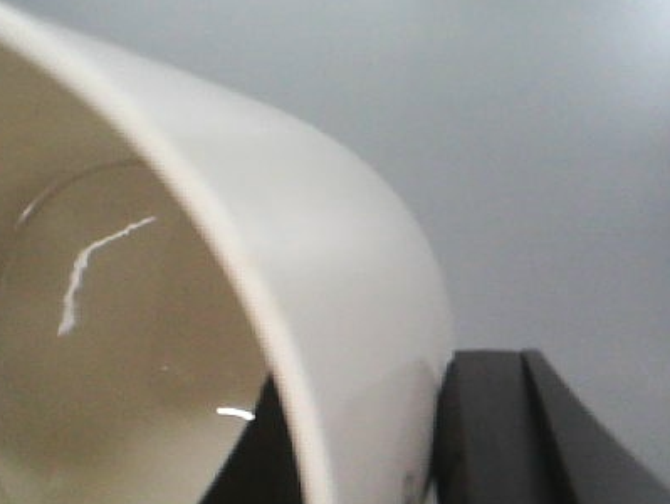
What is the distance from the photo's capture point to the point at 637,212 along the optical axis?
1.386 m

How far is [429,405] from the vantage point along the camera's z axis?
4.13 inches

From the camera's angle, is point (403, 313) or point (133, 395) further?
point (133, 395)

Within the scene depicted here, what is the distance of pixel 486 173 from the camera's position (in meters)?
1.493

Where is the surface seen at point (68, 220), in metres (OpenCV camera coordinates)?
(-0.050, -0.006, 0.164)

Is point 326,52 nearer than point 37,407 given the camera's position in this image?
No

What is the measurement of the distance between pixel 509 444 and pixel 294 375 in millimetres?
34

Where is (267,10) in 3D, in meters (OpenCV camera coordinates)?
(-0.153, -0.555, 1.916)

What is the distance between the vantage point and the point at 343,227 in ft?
0.326

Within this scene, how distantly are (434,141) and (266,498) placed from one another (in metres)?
1.511

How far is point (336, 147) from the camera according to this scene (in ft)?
0.411

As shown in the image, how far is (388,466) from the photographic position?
9.0cm

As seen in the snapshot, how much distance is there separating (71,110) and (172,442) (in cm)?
6.6

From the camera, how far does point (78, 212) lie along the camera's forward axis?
0.164 meters

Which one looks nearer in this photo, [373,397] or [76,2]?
[373,397]

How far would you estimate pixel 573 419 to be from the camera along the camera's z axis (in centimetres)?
9.8

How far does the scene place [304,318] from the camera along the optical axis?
0.078 m

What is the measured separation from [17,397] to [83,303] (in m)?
0.021

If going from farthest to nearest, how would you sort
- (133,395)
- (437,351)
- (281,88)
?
(281,88) > (133,395) > (437,351)

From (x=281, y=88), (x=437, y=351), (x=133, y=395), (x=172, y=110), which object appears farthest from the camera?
(x=281, y=88)

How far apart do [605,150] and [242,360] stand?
1431 millimetres

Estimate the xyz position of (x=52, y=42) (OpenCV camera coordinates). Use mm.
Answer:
(-28, -21, 87)
